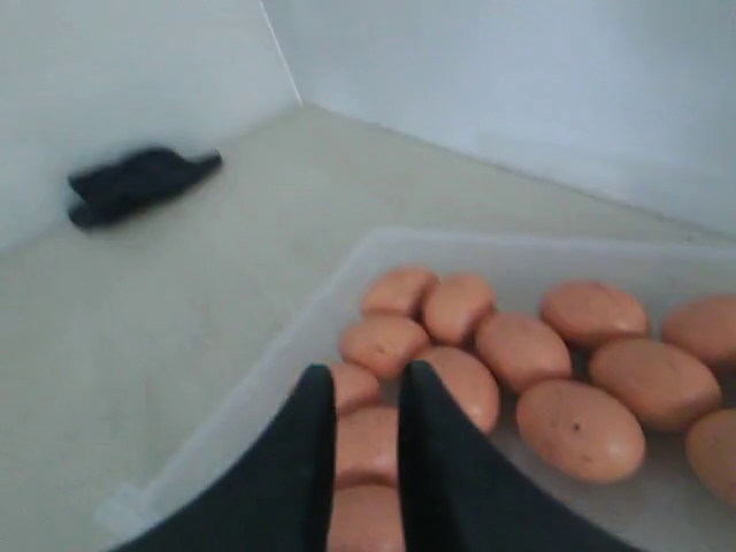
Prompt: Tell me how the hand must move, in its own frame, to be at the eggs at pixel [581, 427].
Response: 10 centimeters right, 9 centimeters down and 10 centimeters forward

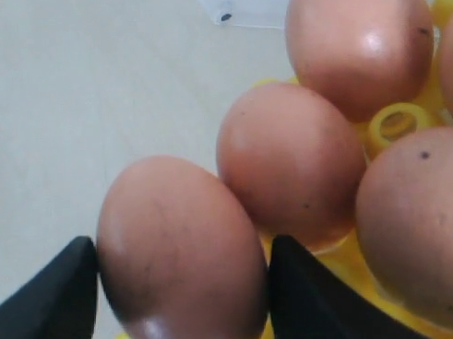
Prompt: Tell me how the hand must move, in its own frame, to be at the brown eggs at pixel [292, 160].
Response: 3 centimeters right, 3 centimeters up and 1 centimeter forward

